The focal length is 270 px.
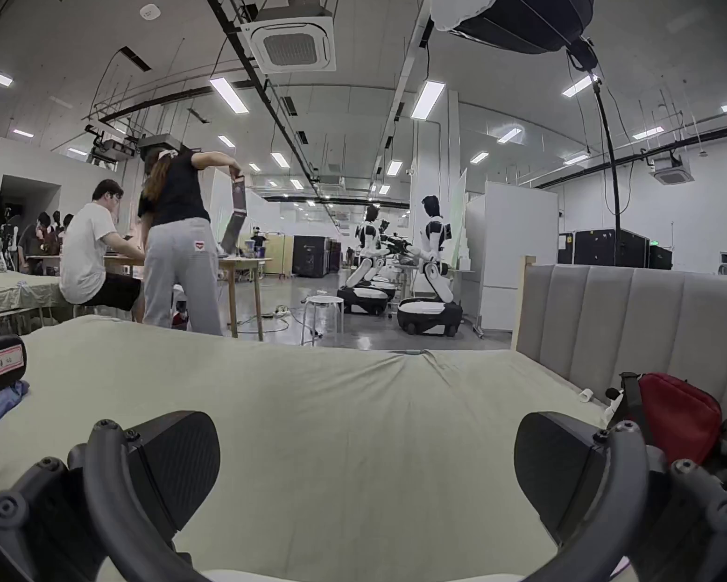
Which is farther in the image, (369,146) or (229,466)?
(369,146)

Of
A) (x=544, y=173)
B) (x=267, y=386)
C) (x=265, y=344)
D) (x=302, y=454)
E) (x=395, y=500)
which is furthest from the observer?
(x=544, y=173)

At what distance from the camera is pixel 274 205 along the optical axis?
297.79 inches

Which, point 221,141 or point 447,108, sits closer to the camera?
point 447,108

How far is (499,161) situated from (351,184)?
4777 millimetres

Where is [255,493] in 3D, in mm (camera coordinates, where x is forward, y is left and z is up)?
(275, 148, -276)

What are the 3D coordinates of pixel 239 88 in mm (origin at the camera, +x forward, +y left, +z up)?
(3268, 2108, 3367)

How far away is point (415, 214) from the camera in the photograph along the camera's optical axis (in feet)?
18.381

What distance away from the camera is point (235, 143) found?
22.363 feet

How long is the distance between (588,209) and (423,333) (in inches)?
238.78

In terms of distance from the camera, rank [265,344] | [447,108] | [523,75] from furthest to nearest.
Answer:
[447,108] > [523,75] > [265,344]

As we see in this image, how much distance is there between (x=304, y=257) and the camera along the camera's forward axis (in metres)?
7.470

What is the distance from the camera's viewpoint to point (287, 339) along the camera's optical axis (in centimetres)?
235.1

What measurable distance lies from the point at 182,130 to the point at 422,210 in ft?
23.533

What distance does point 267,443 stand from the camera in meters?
0.389

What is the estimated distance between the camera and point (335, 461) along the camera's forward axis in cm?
36.9

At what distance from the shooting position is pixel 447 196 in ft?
17.874

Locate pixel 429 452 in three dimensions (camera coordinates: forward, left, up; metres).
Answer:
(0.395, -0.111, -0.279)

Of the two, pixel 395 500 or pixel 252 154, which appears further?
pixel 252 154

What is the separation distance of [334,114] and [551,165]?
6578mm

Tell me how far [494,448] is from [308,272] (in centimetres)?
734.4

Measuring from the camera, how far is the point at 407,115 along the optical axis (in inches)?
225.85

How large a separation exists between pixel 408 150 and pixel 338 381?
281.54 inches
